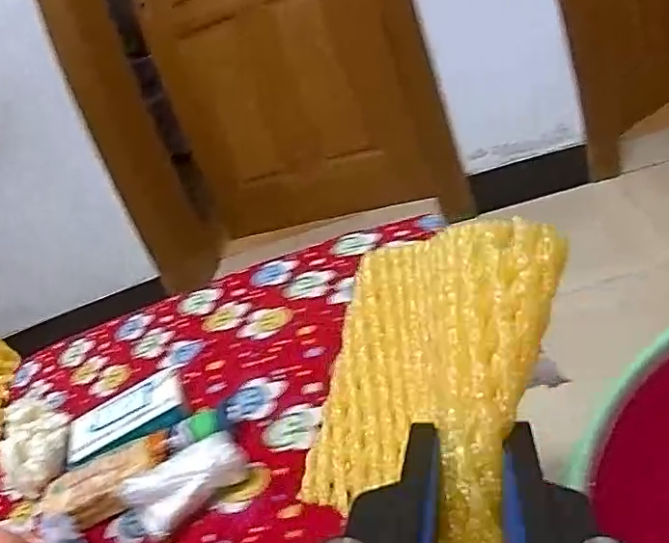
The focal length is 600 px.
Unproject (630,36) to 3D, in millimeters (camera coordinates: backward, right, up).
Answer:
(-1709, 962, 818)

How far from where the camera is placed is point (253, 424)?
346mm

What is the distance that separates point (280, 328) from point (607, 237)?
1152 millimetres

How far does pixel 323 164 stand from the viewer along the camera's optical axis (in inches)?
74.40

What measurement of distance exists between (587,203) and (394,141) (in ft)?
2.000

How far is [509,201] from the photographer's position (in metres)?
1.626

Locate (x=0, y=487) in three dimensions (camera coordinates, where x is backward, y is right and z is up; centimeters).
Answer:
(-39.5, -27.4, -16.2)

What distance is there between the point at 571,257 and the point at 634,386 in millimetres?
1108

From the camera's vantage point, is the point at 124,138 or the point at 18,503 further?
the point at 124,138

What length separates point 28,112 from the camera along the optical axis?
5.139 ft

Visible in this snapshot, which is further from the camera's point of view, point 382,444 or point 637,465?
point 637,465

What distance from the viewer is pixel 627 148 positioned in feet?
5.543

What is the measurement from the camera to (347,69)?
5.575 feet

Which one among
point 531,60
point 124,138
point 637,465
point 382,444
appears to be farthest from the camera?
point 124,138

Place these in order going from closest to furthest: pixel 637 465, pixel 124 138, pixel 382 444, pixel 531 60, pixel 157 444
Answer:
pixel 382 444 < pixel 637 465 < pixel 157 444 < pixel 531 60 < pixel 124 138

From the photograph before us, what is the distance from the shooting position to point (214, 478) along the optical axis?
0.295 meters

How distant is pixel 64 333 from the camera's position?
6.459 ft

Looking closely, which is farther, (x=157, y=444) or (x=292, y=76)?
(x=292, y=76)

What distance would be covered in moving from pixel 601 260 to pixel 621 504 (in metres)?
1.092

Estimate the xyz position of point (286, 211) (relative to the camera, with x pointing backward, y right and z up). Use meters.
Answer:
(-2.017, -0.168, 0.202)

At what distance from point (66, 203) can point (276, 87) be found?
75.0 centimetres

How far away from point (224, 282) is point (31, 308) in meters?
1.727

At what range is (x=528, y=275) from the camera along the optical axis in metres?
0.131
